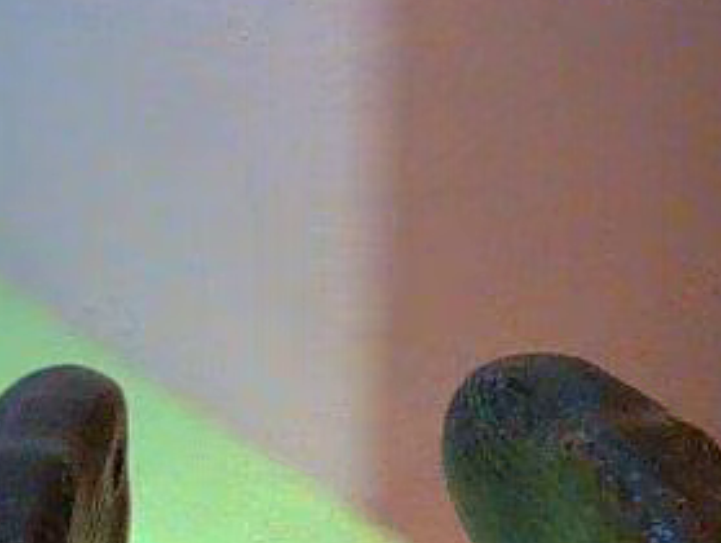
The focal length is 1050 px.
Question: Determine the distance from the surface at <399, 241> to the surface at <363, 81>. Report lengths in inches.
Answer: 1.8 inches

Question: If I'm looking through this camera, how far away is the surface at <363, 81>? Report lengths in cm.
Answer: 27.6 centimeters

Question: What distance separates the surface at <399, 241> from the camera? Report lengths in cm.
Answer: 29.4 centimeters

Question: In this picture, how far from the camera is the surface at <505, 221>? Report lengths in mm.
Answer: 327 millimeters

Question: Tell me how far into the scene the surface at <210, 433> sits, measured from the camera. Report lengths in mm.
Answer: 380 millimeters

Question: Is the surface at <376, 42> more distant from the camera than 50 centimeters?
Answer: No

